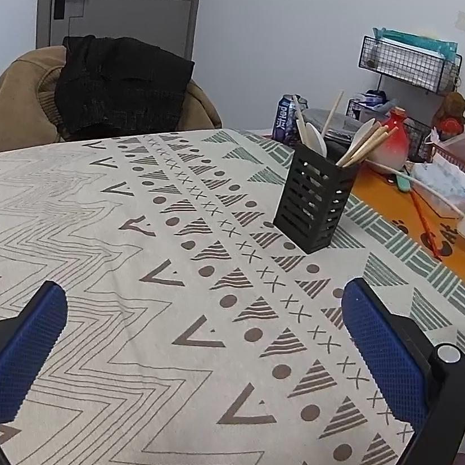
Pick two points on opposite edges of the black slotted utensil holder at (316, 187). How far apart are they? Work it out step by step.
Real size: about 8.2 cm
Edges: (282, 191), (342, 211)
Size in the image = sqrt((342 - 282)^2 + (211 - 191)^2) = 63 px
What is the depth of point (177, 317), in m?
0.311
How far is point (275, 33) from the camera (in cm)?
133.7
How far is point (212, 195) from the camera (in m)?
0.510
